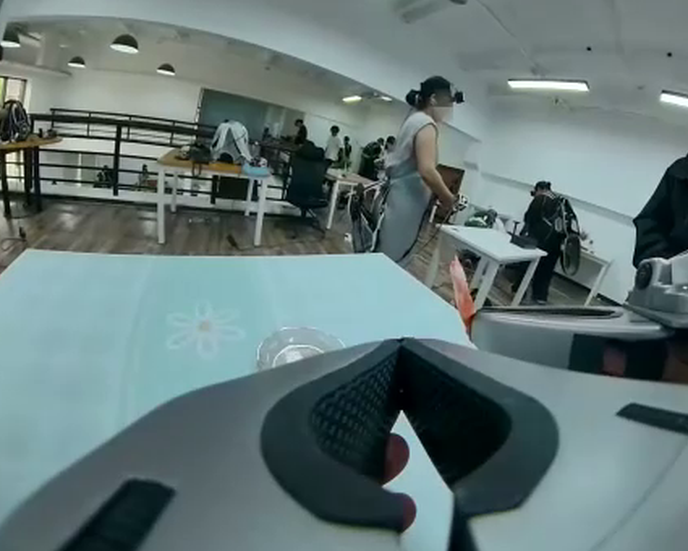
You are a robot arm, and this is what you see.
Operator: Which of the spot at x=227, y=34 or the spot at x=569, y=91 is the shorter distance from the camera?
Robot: The spot at x=227, y=34
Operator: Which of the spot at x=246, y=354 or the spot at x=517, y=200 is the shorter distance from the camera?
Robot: The spot at x=246, y=354
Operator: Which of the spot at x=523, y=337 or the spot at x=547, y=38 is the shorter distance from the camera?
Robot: The spot at x=523, y=337
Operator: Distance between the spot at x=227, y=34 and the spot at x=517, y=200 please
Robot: 5.08 meters
